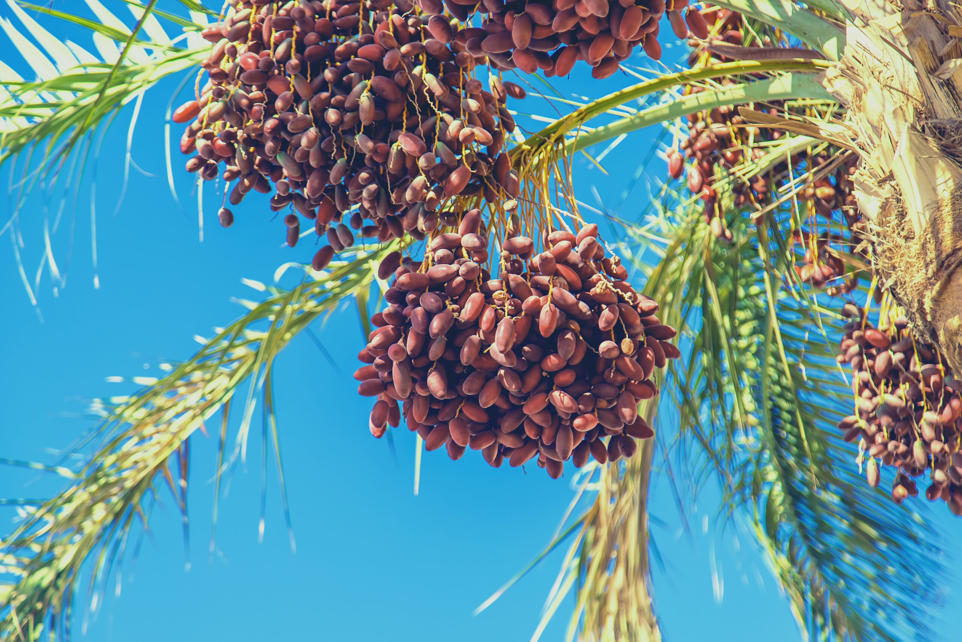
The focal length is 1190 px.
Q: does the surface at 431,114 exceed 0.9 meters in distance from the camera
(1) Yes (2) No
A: 1
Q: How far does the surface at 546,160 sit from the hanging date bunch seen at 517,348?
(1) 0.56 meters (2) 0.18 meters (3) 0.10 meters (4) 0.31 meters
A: 4
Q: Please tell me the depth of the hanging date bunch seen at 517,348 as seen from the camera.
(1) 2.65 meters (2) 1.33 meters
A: 2
